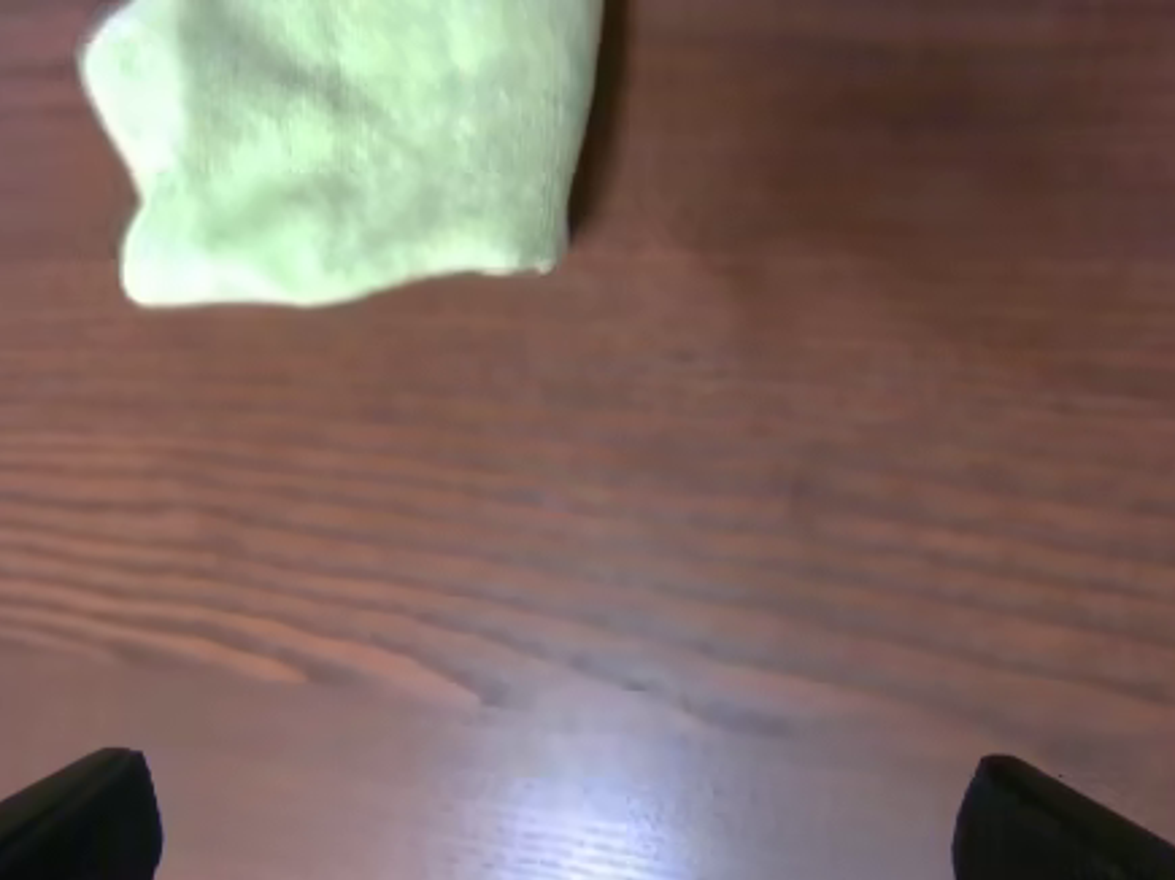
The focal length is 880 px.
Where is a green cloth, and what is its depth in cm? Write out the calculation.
Position in the image: (355, 147)
Opposite edges: (120, 153), (606, 153)
Size in the image = 606 - 120 = 486 px
Physical size: about 15.3 cm
Depth = focal length * physical size / size in the image = 880 * 15.3 / 486 = 27.7 cm
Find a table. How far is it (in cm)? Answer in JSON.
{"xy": [811, 487], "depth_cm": 24.9}
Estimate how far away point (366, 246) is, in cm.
25.4
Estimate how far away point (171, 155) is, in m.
0.266
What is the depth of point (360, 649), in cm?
28.5
